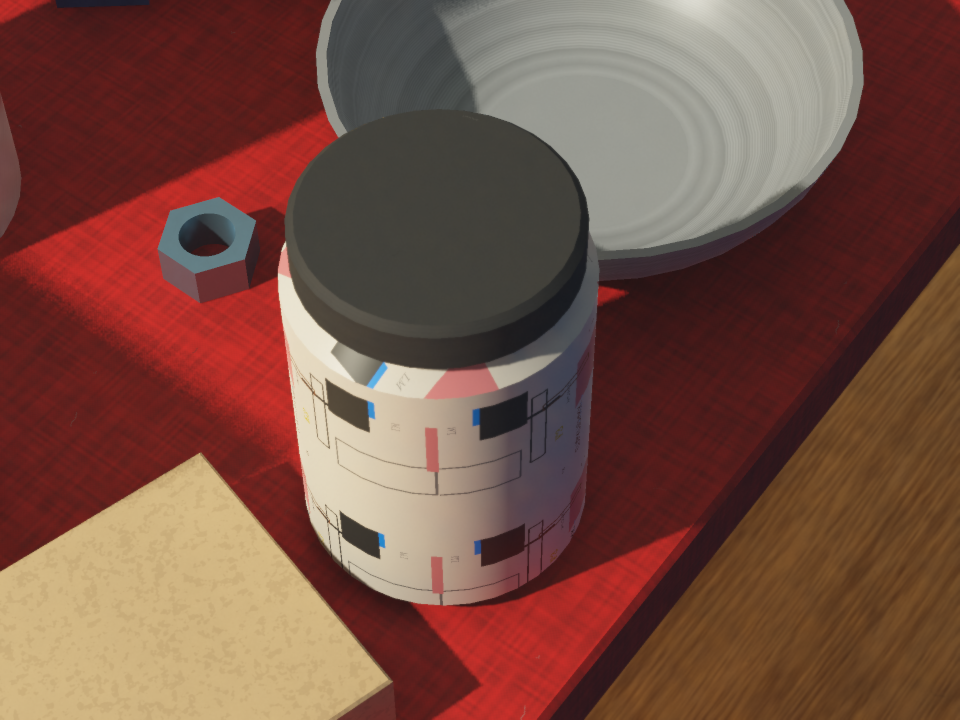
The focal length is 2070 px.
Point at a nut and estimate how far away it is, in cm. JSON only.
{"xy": [205, 231], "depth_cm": 60.7}
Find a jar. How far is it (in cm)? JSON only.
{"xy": [441, 352], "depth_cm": 45.1}
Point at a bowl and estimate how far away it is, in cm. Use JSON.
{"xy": [623, 102], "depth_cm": 64.1}
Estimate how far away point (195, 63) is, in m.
0.658
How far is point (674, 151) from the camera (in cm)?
62.8
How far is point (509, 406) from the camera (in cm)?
46.8
